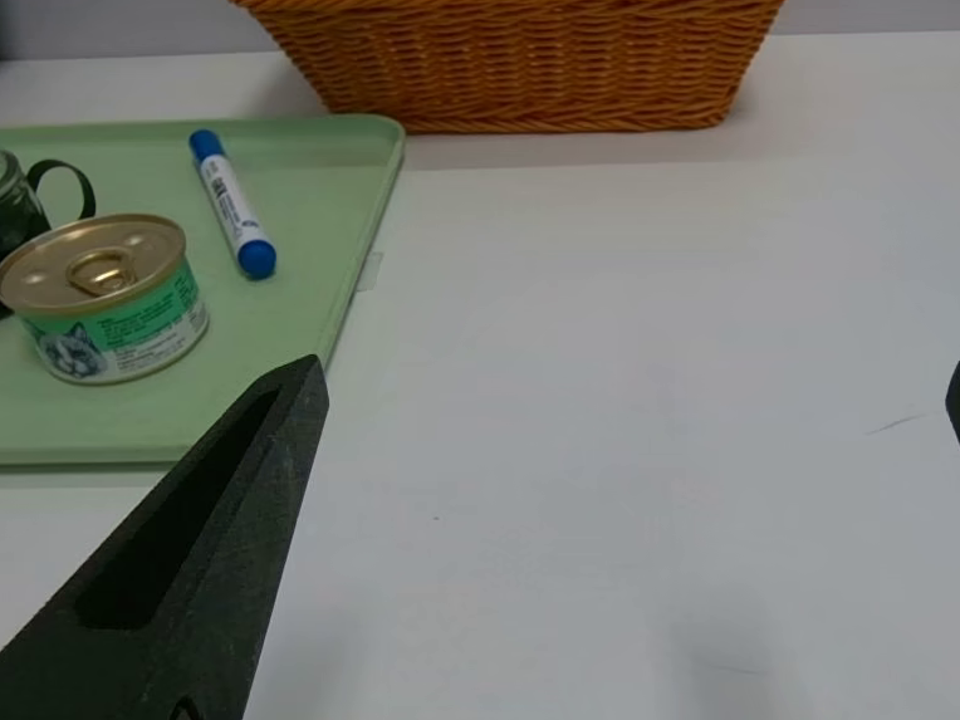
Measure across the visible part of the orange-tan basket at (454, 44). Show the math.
Actual span ~ 24.4 cm
Opposite edges: (279, 45), (759, 45)
Span in the image = 759 - 279 = 480 px
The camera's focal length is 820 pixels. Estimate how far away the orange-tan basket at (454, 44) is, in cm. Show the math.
Depth = focal length * actual span / span in the image = 820 * 24.4 / 480 = 41.7 cm
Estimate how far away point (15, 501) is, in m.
0.261
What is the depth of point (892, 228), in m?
0.371
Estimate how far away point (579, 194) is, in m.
0.405
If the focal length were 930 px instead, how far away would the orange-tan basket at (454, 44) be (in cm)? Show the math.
Depth = focal length * actual span / span in the image = 930 * 24.4 / 480 = 47.3 cm
